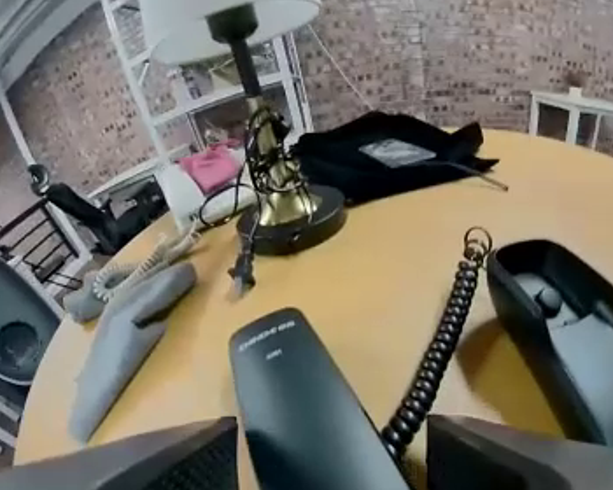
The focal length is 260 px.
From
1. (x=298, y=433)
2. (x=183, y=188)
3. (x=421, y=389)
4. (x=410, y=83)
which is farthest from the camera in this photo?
(x=410, y=83)

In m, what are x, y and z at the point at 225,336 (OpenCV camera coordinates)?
(-0.064, 0.069, 0.190)

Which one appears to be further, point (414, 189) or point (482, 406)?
point (414, 189)

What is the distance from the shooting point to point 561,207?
0.233 meters

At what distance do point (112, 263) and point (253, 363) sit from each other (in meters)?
0.420

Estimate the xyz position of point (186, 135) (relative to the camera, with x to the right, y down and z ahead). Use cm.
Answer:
(-104.3, -98.1, 221.5)

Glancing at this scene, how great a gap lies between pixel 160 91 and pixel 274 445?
2.699 metres

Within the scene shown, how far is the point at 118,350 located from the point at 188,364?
56 mm

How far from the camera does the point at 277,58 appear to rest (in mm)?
1358

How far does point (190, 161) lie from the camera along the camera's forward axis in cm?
44.2

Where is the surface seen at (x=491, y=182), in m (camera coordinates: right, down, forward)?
(0.245, -0.093, 0.312)

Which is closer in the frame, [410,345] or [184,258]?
[410,345]

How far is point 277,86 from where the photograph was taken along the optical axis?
1.944 m

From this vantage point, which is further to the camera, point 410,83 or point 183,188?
point 410,83

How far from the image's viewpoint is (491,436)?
0.054 metres

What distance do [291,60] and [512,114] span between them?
5.897 ft

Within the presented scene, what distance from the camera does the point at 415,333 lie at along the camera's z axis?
0.494 feet

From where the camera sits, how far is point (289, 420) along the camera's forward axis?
93 millimetres

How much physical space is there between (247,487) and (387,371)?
0.328ft

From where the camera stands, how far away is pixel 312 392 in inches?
3.90

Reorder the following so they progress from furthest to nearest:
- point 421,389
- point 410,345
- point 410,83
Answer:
point 410,83
point 410,345
point 421,389

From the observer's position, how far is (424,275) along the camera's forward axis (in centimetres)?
19.4

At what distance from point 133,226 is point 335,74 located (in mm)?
1867
